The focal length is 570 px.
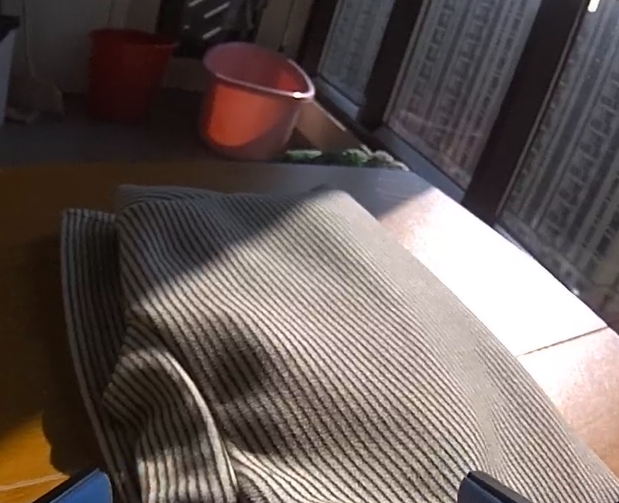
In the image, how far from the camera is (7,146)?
5.248 feet

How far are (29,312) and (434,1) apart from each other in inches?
69.37

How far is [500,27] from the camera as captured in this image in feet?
4.766

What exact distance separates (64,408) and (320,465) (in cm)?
9.8

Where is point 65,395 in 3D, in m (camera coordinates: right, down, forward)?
(-0.091, 0.052, 0.195)

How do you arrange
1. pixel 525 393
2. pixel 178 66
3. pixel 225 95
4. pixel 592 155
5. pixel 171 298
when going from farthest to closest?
pixel 178 66
pixel 225 95
pixel 592 155
pixel 525 393
pixel 171 298

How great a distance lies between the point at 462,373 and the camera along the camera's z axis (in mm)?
222

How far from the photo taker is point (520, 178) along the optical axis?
136.8cm

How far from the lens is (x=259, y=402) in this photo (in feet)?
0.569

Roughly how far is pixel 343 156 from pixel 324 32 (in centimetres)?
88.2

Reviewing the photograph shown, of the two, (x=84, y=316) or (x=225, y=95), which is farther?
(x=225, y=95)

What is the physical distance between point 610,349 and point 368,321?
24.4cm

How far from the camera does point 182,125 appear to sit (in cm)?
209.0

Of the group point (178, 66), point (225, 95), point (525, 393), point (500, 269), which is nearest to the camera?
point (525, 393)

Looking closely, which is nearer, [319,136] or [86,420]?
[86,420]

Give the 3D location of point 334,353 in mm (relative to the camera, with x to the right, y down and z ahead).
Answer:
(9, 35, 196)

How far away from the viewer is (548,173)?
51.38 inches

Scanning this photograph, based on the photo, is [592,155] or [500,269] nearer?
[500,269]

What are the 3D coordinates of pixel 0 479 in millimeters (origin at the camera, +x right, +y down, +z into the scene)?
(-100, 71, 153)

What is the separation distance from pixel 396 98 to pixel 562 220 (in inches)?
31.87

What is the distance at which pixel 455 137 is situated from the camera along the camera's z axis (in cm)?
164.2

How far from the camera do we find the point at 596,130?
117.6 centimetres

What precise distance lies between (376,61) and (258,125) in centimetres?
46.3
